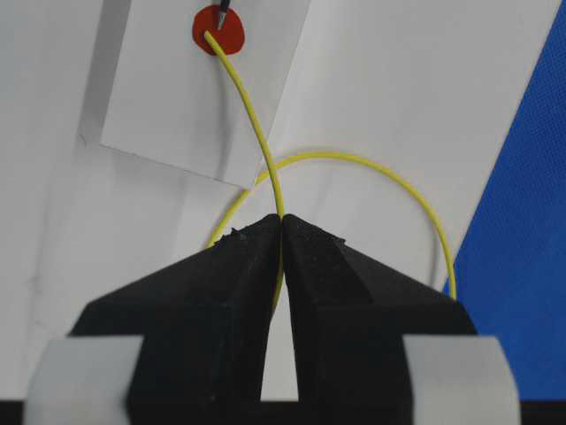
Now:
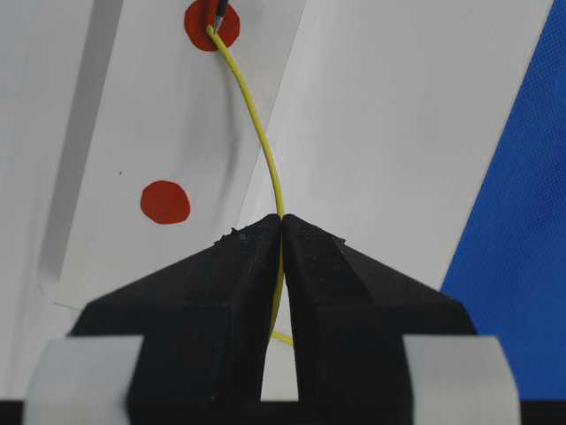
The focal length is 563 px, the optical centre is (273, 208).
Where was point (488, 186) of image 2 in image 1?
[551, 38]
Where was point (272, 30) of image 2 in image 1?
out of view
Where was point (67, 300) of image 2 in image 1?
[113, 141]
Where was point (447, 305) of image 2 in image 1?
on the gripper
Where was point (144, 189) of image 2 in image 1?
[196, 16]
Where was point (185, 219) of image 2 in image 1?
[238, 50]
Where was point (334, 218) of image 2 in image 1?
[390, 67]
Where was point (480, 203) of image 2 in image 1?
[542, 57]
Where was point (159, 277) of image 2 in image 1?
on the gripper
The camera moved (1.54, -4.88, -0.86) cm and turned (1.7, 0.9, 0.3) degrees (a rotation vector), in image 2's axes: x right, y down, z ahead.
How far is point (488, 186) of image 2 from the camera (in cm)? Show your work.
In image 1: (551, 38)
Lens distortion: small
With the camera's turn undone = (551, 38) rotated by (-1.7, -0.9, -0.3) degrees = (537, 56)
Shift in y = 56 - 186 = -130 px
Pixels from centre = 56 - 208 = -152 px
Depth = (focal length · move down - pixels from centre · move ahead) / shift = (563 · (-4.88) - (-152) · (-0.86)) / (-130) = (-2747.44 - 130.72) / (-130) = -2878.16 / (-130) = 22.1 cm
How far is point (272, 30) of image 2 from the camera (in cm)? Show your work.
In image 1: out of view, so can't triangulate
Depth by eye ≈ 17.6 cm
